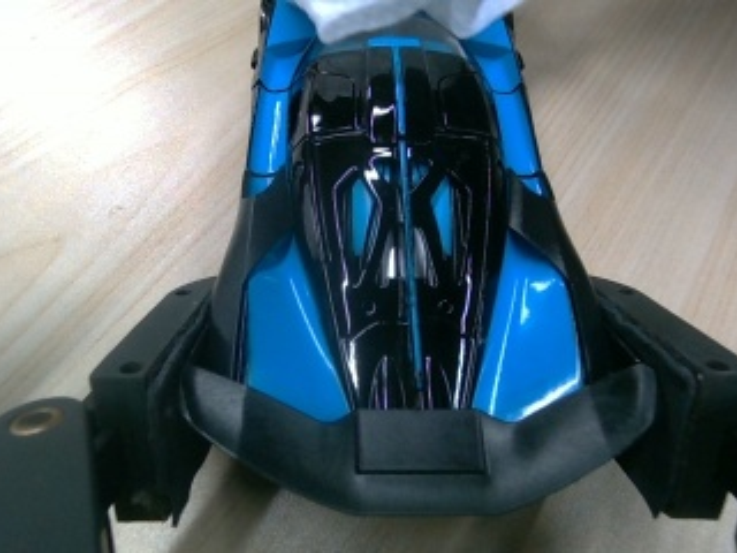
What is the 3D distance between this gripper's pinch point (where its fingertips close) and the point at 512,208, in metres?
0.039

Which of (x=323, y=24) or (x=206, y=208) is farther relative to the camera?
(x=206, y=208)

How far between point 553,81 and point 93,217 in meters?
0.138

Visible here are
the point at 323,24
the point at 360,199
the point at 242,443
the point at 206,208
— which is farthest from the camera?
the point at 206,208

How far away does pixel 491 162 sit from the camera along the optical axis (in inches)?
3.44

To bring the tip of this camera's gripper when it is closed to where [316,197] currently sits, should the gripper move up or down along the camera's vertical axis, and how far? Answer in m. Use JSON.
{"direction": "up", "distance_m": 0.021}

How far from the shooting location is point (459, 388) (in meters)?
0.071

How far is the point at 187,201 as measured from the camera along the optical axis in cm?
12.7

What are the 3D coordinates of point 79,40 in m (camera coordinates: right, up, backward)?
(-0.094, 0.077, -0.158)

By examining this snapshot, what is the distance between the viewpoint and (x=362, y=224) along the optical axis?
8.1 centimetres

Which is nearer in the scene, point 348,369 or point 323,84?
point 348,369

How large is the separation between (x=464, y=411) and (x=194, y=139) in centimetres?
11.0

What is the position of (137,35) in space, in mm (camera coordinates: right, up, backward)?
(-76, 79, -160)

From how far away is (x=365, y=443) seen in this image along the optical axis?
62 mm

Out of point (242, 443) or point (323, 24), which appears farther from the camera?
point (323, 24)

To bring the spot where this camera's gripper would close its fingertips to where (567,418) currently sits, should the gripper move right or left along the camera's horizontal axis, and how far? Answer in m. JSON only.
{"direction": "right", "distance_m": 0.020}

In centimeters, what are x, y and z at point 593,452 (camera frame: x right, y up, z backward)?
(2.8, -2.2, -6.2)

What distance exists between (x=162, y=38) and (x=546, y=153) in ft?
0.414

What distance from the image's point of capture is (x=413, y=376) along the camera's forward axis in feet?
0.234

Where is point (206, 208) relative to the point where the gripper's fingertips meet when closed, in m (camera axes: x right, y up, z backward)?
(-0.047, 0.025, -0.013)

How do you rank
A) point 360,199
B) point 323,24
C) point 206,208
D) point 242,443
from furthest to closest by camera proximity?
1. point 206,208
2. point 323,24
3. point 360,199
4. point 242,443

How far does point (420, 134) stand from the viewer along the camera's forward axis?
8.5 centimetres

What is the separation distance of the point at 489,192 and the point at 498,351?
0.027 meters

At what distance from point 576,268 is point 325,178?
4.3 cm

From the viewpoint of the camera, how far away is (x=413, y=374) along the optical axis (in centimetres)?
7.1

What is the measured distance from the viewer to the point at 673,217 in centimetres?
13.1

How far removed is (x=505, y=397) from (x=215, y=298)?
1.82 inches
